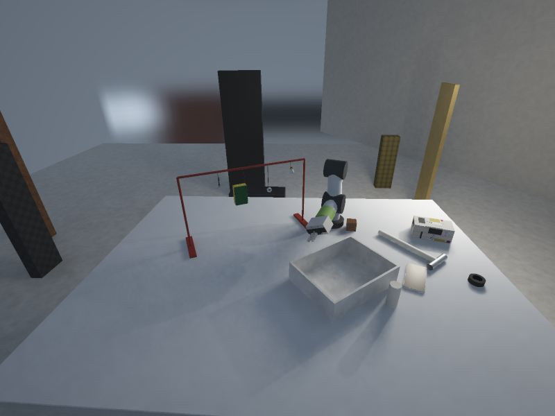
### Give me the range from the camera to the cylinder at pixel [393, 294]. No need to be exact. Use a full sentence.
The distance between the lens and the cylinder at pixel [393, 294] is 36 in.

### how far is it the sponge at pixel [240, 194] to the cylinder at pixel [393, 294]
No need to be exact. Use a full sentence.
Taking depth into account, the sponge at pixel [240, 194] and the cylinder at pixel [393, 294] are 28 in apart.

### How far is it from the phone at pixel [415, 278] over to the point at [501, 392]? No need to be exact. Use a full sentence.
A straight line from the phone at pixel [415, 278] to the point at [501, 392] would be 16 in long.

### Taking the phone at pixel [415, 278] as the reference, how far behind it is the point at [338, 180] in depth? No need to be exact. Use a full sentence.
With the phone at pixel [415, 278] set to zero depth, the point at [338, 180] sits at 7 in.

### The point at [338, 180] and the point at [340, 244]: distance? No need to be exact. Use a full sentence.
The segment joining the point at [338, 180] and the point at [340, 244] has a length of 11 in.

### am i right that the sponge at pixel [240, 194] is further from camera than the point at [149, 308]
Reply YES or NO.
YES

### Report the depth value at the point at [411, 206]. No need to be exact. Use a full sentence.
The depth of the point at [411, 206] is 62 in.

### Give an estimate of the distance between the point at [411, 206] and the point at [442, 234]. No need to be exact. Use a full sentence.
As the crow flies, the point at [411, 206] to the point at [442, 234] is 14 in.

